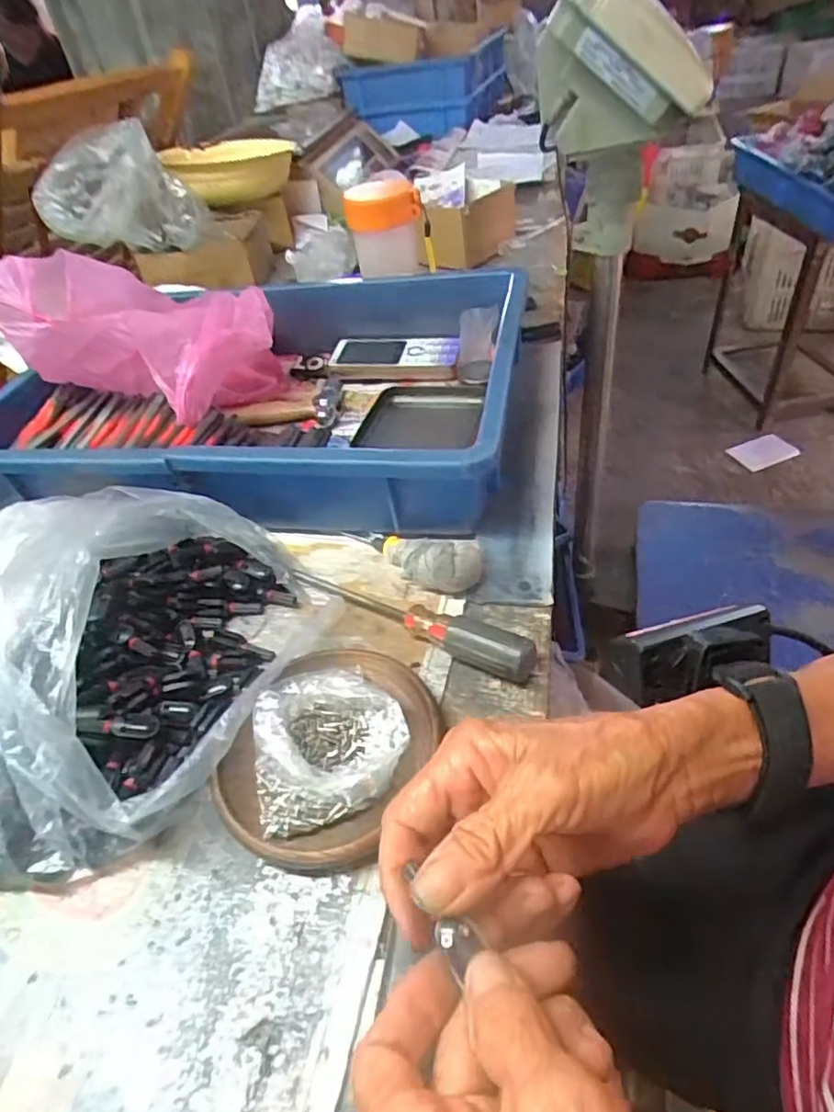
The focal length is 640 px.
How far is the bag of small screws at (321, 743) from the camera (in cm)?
31.9
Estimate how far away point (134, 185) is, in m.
0.70
